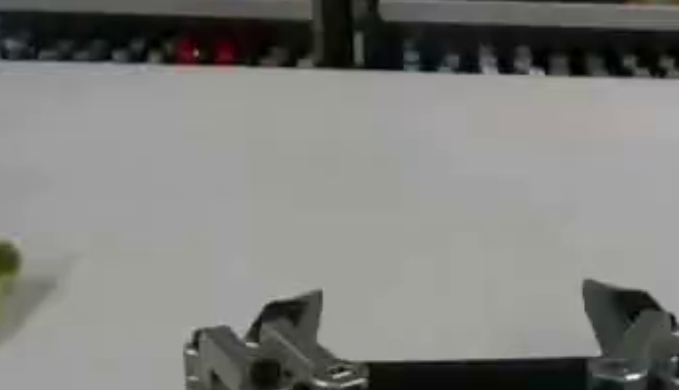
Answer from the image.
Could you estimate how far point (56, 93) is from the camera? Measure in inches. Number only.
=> 24.9
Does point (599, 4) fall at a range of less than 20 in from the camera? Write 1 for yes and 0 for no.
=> 0
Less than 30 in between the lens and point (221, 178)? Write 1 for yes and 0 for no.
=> 1
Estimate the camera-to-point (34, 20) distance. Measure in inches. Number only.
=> 56.8
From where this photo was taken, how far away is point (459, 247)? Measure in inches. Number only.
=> 16.0
